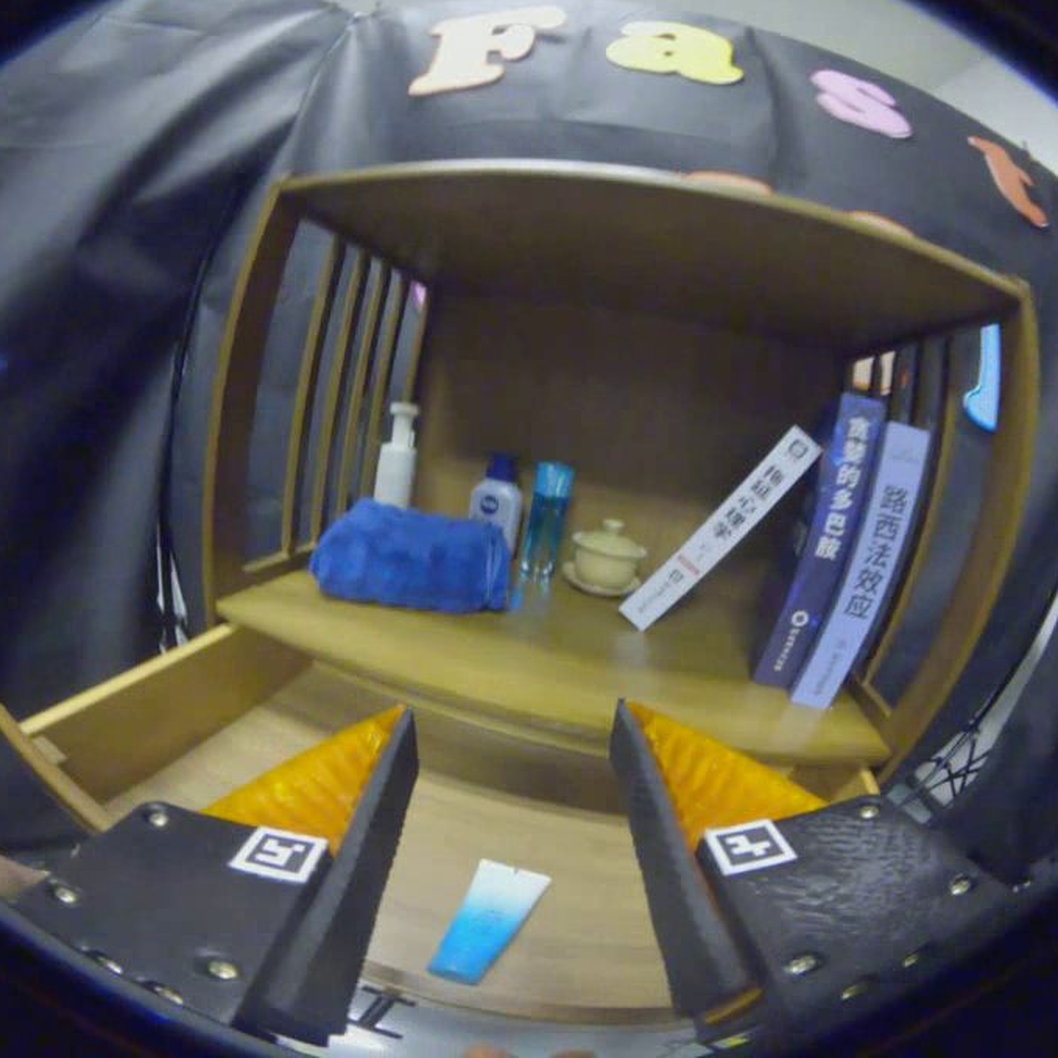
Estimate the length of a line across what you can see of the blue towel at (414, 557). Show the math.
Actual size ≈ 16.6 cm
Endpoints: (317, 544), (509, 570)
Size in the image = √((509 − 317)² + (570 − 544)²) = 194 px
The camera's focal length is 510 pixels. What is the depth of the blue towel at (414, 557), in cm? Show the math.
Depth = focal length × actual size ÷ size in the image = 510 × 16.6 ÷ 194 = 43.6 cm
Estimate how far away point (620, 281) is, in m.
0.458
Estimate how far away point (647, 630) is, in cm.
46.2
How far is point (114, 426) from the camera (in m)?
0.537
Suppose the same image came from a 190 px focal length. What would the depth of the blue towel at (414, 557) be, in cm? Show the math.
Depth = focal length × actual size ÷ size in the image = 190 × 16.6 ÷ 194 = 16.3 cm
